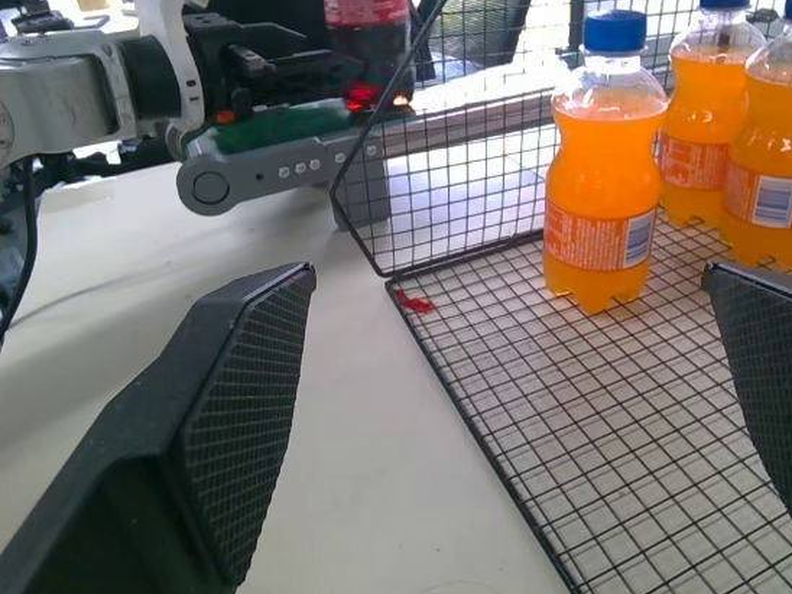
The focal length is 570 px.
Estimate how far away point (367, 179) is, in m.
0.434
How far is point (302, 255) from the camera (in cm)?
41.6
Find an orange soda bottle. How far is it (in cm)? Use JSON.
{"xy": [711, 49], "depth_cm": 36.0}
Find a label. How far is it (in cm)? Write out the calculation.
Position in the image: (583, 243)
Opposite edges: (544, 234), (650, 241)
Apparent size = sqrt((650 - 544)**2 + (241 - 234)**2) = 106 px
True size ~ 6.0 cm
Distance = focal length * true size / apparent size = 570 * 6.0 / 106 = 32.3 cm
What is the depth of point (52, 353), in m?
0.335
